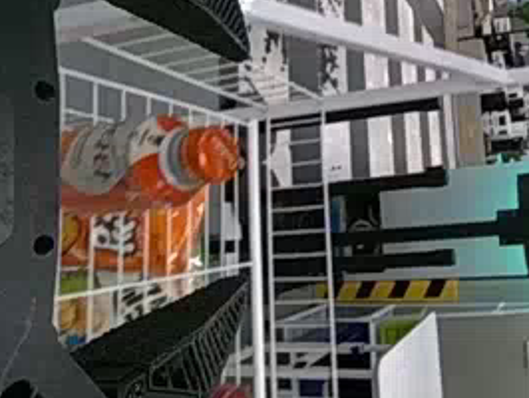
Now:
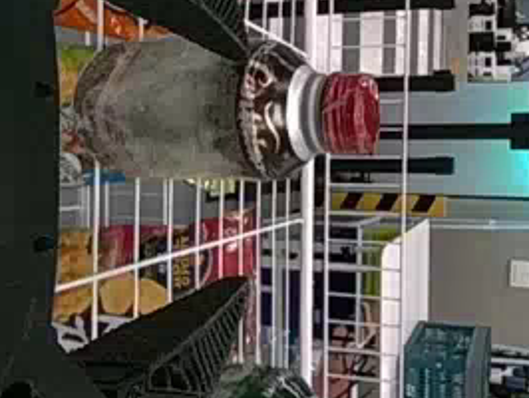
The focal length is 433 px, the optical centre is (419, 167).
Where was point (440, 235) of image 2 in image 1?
[451, 325]
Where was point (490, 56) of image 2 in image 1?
[503, 115]
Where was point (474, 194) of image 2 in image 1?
[483, 275]
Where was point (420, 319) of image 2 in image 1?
out of view
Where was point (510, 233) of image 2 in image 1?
[522, 314]
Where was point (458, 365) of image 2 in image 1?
out of view
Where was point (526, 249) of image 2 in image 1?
out of view
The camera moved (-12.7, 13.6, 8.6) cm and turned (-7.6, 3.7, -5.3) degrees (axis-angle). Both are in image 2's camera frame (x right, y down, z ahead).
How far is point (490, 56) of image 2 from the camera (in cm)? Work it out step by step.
Same point in image 1: (503, 115)
Lens distortion: small
Without the rotation = (503, 115) rotated by (7.6, -3.7, 5.3) degrees = (483, 63)
Parallax in x = 483 − 490 = -7 px, too small to triangulate
Depth by eye ≈ 924.0 cm
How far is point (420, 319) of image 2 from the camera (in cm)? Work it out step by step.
Same point in image 1: out of view, so can't triangulate
Depth by eye ≈ 154.0 cm
